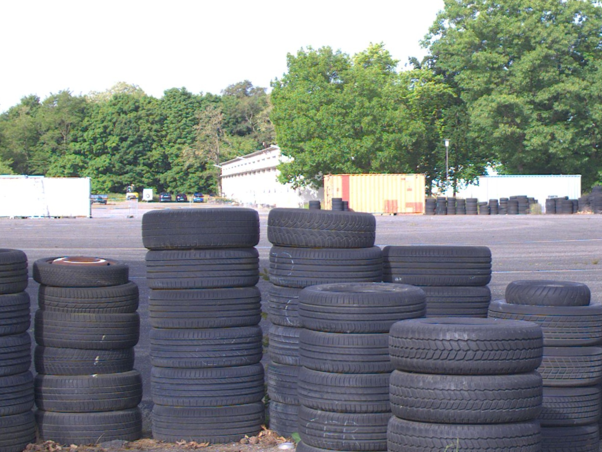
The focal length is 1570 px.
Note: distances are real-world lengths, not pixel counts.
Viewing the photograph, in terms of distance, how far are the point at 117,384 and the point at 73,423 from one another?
33 cm

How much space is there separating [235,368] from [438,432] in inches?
90.5

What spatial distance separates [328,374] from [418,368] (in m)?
0.83

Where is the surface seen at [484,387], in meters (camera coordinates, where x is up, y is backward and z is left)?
(-0.67, -6.56, -0.77)

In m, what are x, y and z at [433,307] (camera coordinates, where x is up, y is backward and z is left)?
(-0.46, -8.87, -0.75)

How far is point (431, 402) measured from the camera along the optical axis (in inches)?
262

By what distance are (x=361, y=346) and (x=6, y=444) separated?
7.42ft

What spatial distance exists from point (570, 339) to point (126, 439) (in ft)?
8.30

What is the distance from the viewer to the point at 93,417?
28.5 ft

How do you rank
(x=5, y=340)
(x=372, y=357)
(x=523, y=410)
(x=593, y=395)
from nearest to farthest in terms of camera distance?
(x=523, y=410) < (x=372, y=357) < (x=593, y=395) < (x=5, y=340)

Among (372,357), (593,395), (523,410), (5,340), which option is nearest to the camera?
(523,410)

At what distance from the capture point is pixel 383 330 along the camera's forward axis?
730cm

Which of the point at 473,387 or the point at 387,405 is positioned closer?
the point at 473,387

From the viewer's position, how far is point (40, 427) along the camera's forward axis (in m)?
8.68

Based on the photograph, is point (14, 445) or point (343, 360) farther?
point (14, 445)

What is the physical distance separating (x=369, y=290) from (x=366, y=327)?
4.70ft

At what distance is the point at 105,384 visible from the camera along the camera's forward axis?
8653 mm

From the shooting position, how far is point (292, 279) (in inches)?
346

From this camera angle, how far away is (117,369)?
8.76 meters

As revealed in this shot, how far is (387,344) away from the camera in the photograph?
736 cm

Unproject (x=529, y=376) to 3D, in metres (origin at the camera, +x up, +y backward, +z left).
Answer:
(-0.63, -6.60, -0.97)

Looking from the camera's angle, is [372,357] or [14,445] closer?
[372,357]

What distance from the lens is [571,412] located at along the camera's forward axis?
7953 millimetres
